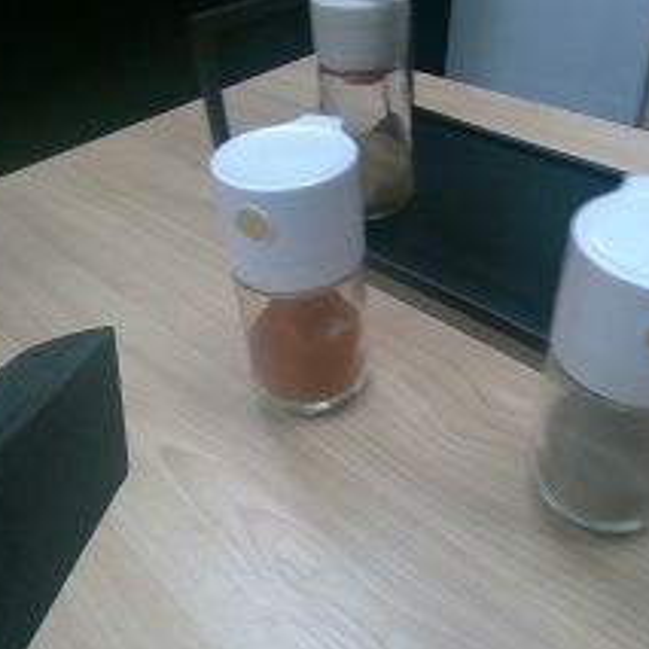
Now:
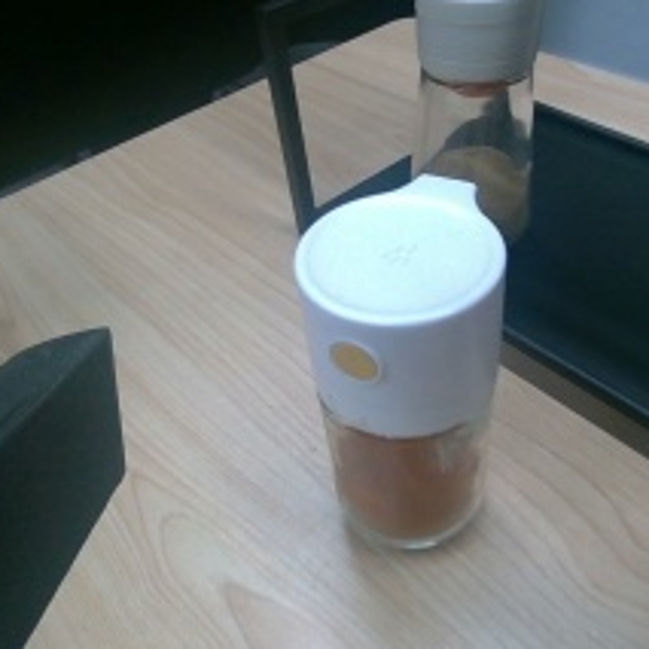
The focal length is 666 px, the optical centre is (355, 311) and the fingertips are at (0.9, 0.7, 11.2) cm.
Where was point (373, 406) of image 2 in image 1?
[267, 264]
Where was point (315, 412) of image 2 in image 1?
[237, 330]
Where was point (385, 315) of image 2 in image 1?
[272, 185]
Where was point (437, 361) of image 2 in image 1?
[313, 219]
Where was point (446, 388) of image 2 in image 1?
[323, 244]
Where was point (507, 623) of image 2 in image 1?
[383, 458]
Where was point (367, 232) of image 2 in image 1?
[263, 147]
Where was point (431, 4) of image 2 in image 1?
[320, 11]
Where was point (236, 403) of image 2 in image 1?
[172, 330]
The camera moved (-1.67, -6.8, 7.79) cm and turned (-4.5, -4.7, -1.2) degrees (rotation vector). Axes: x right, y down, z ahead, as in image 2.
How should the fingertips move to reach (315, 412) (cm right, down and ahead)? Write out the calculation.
In image 1: (237, 330)
Lens distortion: small
Corrected for the turn = (237, 330) rotated by (4.5, 4.7, 1.2) degrees = (293, 276)
Shift in y = 276 - 412 = -136 px
Pixels from centre = 276 - 311 = -35 px
Depth = (focal length · move down - pixels from centre · move ahead) / shift = (666 · (-6.8) - (-35) · 7.79) / (-136) = (-4528.8 - (-272.65)) / (-136) = -4256.15 / (-136) = 31.3 cm
Right of the camera = (x - centre x) · depth / focal length = (315 - 355) · 31.3 / 666 = -1.9 cm
Down from the camera = (y - centre y) · depth / focal length = (412 - 311) · 31.3 / 666 = 4.7 cm
From the fingertips = (right, down, depth) - fingertips = (-1.9, 4.7, 31.3) - (0.9, 0.7, 11.2) = (-2.8, 4.0, 20.1) cm
Would the fingertips close on that exact spot? no
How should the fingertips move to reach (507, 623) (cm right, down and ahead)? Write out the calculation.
In image 1: (383, 458)
Lens distortion: small
Corrected for the turn = (383, 458) rotated by (4.5, 4.7, 1.2) degrees = (435, 406)
Shift in y = 406 - 623 = -217 px
Pixels from centre = 406 - 311 = 95 px
Depth = (focal length · move down - pixels from centre · move ahead) / shift = (666 · (-6.8) - 95 · 7.79) / (-217) = (-4528.8 - 740.05) / (-217) = -5268.85 / (-217) = 24.3 cm
Right of the camera = (x - centre x) · depth / focal length = (507 - 355) · 24.3 / 666 = 5.5 cm
Down from the camera = (y - centre y) · depth / focal length = (623 - 311) · 24.3 / 666 = 11.4 cm
From the fingertips = (right, down, depth) - fingertips = (5.5, 11.4, 24.3) - (0.9, 0.7, 11.2) = (4.6, 10.7, 13.1) cm
Would the fingertips close on that exact spot? no
